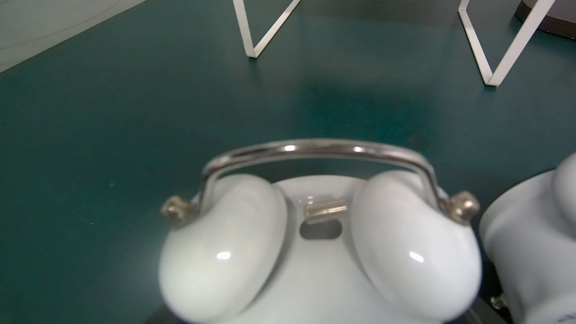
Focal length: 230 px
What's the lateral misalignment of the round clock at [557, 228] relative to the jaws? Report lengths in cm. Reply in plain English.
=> Taken left-right from the claw, the round clock at [557, 228] is located 9.0 cm to the right.
